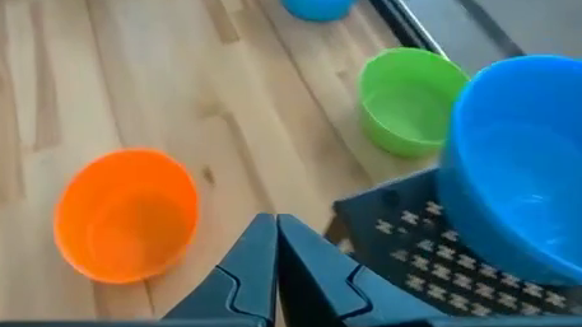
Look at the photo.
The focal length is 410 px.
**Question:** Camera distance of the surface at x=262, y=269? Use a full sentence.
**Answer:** The surface at x=262, y=269 has a depth from the camera of 2.9 in.

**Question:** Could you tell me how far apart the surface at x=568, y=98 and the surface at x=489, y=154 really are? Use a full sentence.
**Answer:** Between the surface at x=568, y=98 and the surface at x=489, y=154, the distance is 1.9 in.

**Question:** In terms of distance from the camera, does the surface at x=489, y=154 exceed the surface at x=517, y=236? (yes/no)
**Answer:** yes

